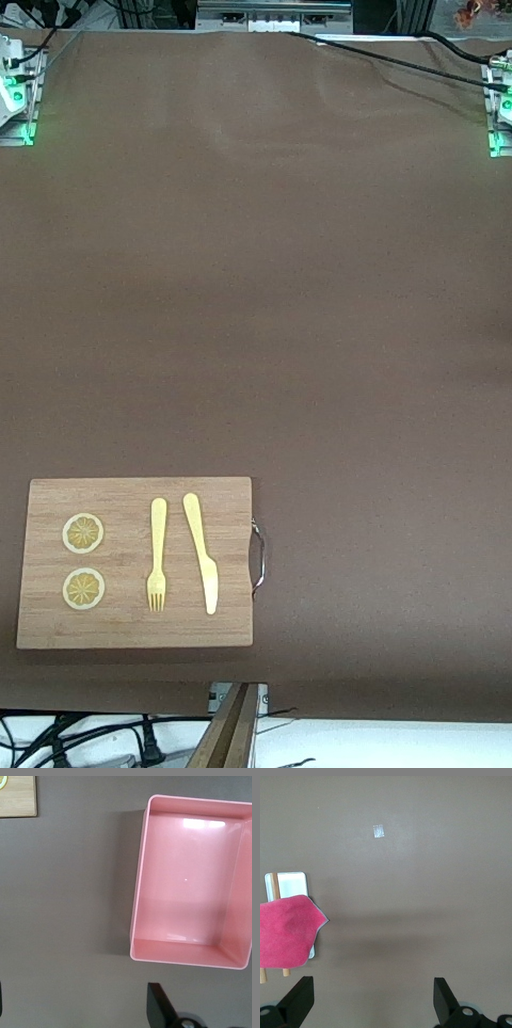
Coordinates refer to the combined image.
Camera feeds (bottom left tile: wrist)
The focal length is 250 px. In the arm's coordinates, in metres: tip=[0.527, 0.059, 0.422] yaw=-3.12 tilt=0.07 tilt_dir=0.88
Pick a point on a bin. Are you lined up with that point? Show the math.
Bin: at (194, 957)
Spot straight below the gripper: (95, 891)
Offset right in the picture: about 0.211 m
Offset up in the picture: about -0.134 m
Picture right, in the arm's axes = (cos(yaw), sin(yaw)) = (cos(-3.12), sin(-3.12)) = (-1.000, -0.022)
Picture up, in the arm's axes = (-sin(yaw), cos(yaw)) = (0.022, -1.000)
Move = offset right * picture right + offset up * picture up = 0.211 * (-1.000, -0.022) + (-0.134) * (0.022, -1.000) = (-0.214, 0.129) m
Target = tip + move = (0.527, 0.059) + (-0.214, 0.129) = (0.313, 0.188) m
Distance to move = sqrt((-0.214)^2 + 0.129^2) = 0.250 m
Lined up (within 0.02 m)? 0.250 >= 0.02, so no
